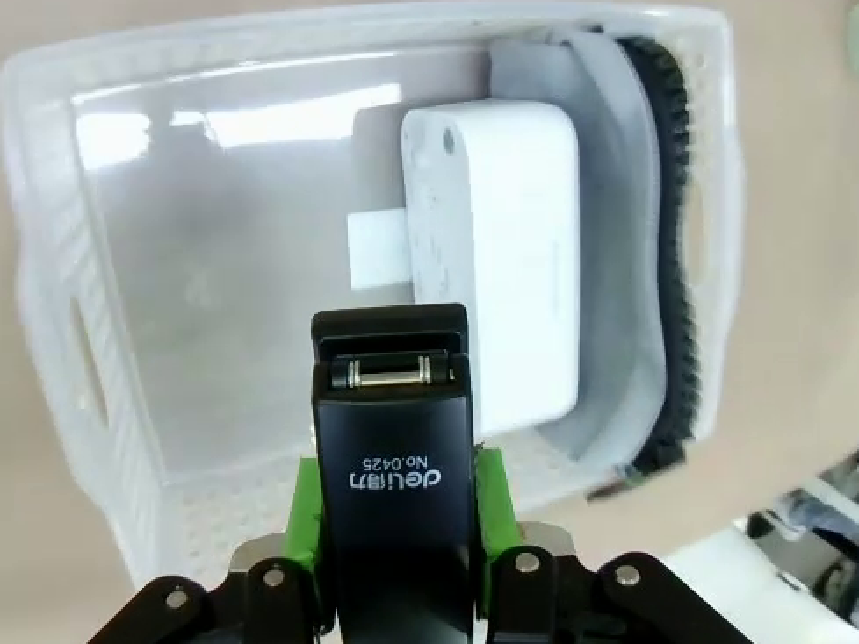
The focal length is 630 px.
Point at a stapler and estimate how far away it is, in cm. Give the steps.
Pixel: (392, 455)
Opposite edges: (323, 514), (474, 504)
Span in pixels = sqrt((474 - 323)**2 + (514 - 504)**2) = 151 px
Actual span ~ 2.9 cm
Distance = focal length * actual span / span in pixels = 630 * 2.9 / 151 = 12.1 cm
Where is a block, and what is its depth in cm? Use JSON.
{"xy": [494, 262], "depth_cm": 22.7}
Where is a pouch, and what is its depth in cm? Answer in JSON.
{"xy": [617, 88], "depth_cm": 20.8}
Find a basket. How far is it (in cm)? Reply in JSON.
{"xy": [53, 332], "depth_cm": 18.9}
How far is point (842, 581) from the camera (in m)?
1.680
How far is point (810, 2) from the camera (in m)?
0.333
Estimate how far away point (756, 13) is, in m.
0.321
